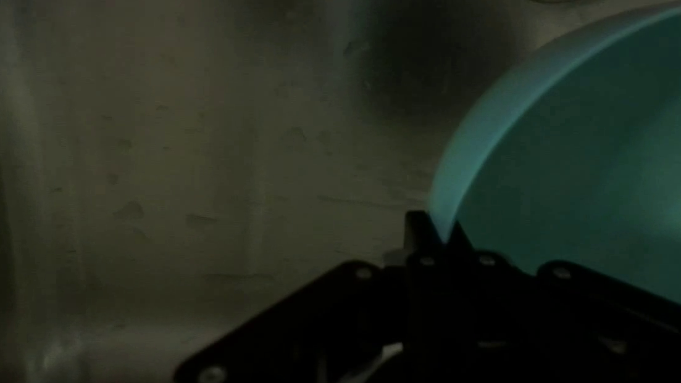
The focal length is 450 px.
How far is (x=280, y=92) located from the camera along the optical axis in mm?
256

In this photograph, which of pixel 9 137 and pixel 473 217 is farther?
pixel 9 137

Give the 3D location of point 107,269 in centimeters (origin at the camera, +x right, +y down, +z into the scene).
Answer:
(-15.0, 5.0, 29.3)

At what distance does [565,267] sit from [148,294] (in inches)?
10.72

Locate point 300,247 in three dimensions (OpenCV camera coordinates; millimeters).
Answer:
(-27, 38, 308)

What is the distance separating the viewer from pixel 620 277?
0.21 metres

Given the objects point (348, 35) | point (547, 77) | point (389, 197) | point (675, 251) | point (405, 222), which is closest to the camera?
point (547, 77)

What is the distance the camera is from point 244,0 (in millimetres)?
229

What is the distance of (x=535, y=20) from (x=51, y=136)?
274 mm

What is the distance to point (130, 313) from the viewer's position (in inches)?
12.15

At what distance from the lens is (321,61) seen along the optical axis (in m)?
0.25

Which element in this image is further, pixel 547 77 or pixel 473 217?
pixel 473 217

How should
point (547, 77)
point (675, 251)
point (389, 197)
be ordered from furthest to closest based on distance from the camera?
point (389, 197)
point (675, 251)
point (547, 77)

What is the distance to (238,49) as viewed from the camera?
24.1 cm

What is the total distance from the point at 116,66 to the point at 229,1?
2.66 inches

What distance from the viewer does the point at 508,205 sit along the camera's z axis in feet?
0.62

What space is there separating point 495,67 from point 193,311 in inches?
10.12

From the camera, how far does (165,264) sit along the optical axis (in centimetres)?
29.9

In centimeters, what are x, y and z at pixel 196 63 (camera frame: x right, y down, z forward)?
(-7.6, -6.8, 24.1)

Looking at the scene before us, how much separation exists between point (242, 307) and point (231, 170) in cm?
10.9

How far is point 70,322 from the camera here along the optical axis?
292 millimetres

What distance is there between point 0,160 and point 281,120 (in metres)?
0.15

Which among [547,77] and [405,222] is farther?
[405,222]
